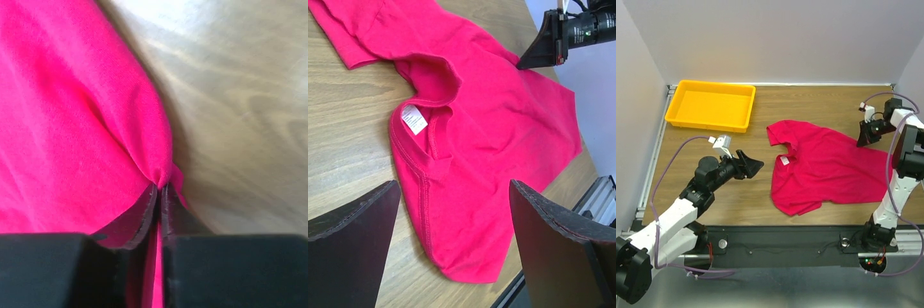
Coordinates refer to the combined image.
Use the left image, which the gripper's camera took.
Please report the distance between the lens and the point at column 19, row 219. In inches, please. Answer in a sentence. Looking through the camera, the point at column 19, row 219 is about 8.9in away.
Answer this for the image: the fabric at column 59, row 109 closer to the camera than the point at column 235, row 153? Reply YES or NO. NO
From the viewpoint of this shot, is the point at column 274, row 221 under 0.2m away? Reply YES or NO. YES
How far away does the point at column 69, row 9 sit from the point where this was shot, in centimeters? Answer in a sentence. The camera is separated from the point at column 69, row 9 by 13.6cm.
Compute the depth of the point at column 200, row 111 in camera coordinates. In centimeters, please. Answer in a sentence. Relative to the camera, the point at column 200, row 111 sits at a depth of 13.5cm.
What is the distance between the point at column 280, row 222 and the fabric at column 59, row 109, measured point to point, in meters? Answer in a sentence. The distance of the point at column 280, row 222 from the fabric at column 59, row 109 is about 0.147m.
